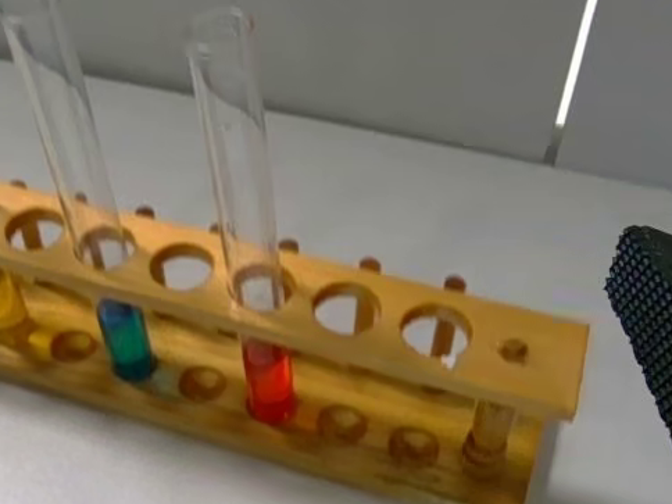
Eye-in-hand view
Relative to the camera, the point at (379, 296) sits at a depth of 0.305 m.
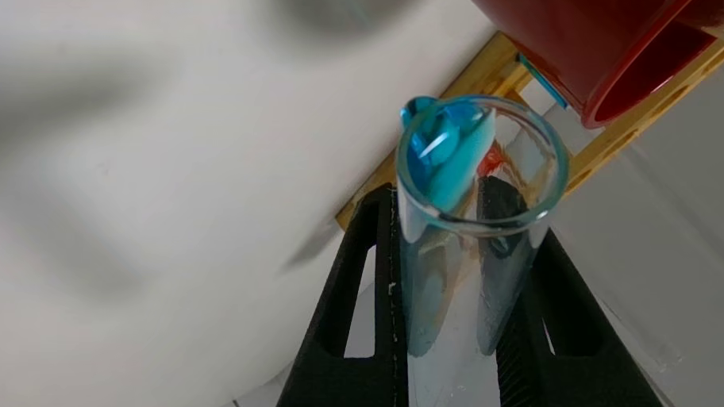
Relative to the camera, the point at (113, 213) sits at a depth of 0.202 m.
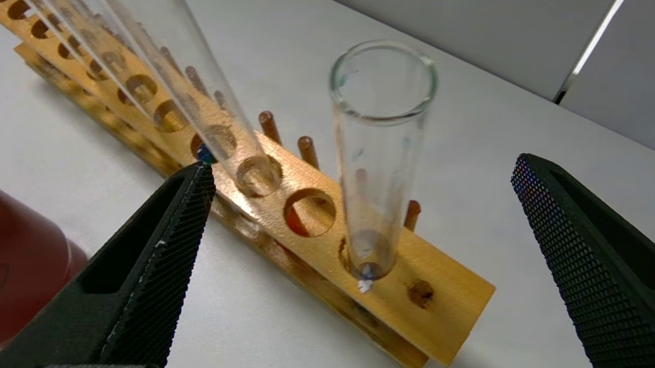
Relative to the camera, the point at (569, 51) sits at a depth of 0.261 m.
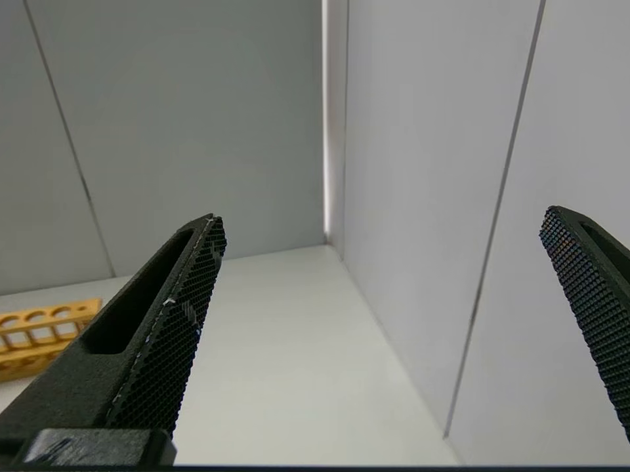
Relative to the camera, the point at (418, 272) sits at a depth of 0.500 m.
